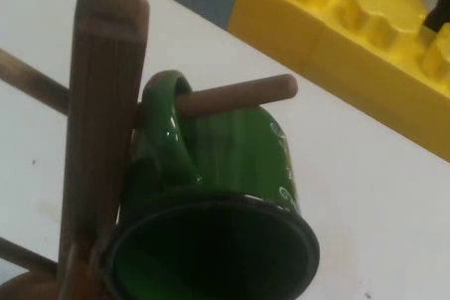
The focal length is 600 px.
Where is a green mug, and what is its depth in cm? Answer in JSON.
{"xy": [213, 246], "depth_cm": 30.1}
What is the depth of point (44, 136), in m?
0.535
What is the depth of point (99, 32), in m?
0.192
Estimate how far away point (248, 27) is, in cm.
98.4
